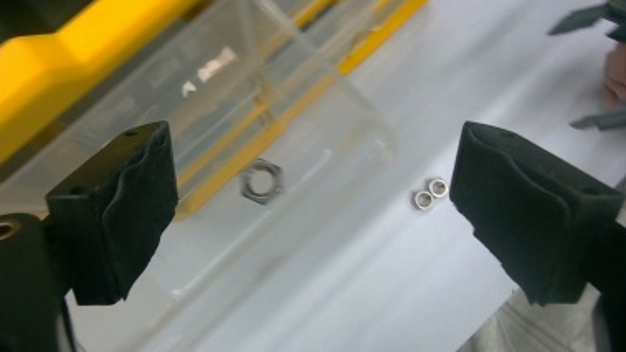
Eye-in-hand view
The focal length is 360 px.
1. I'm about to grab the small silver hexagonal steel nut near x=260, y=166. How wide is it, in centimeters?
I'd say 4.8 cm.
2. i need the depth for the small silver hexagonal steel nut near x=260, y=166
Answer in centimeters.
Approximately 40.1 cm.
